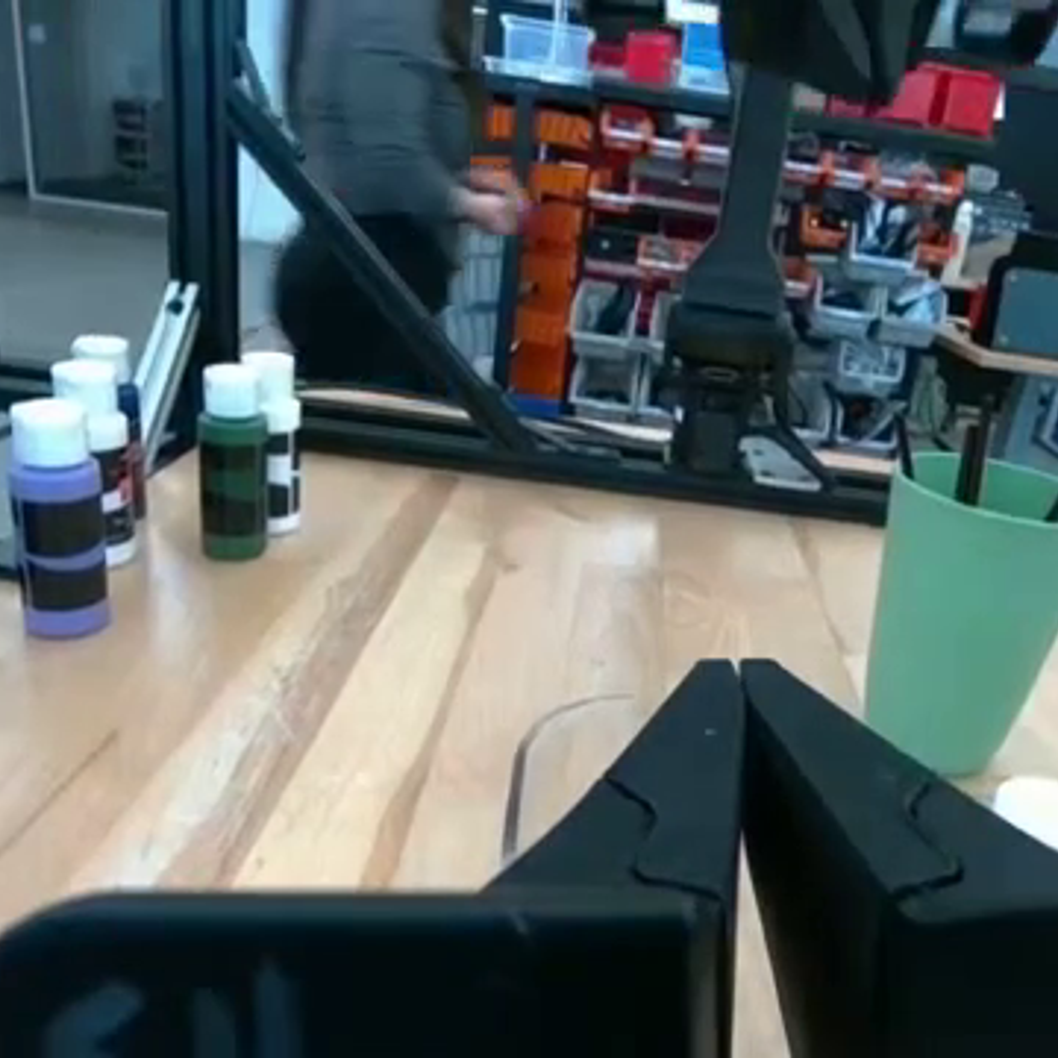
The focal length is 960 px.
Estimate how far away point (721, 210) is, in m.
0.644
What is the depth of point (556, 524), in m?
0.608
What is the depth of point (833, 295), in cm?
214.4
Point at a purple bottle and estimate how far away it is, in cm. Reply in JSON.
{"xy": [57, 471], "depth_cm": 38.1}
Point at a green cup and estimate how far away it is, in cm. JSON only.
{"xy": [983, 568], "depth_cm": 35.7}
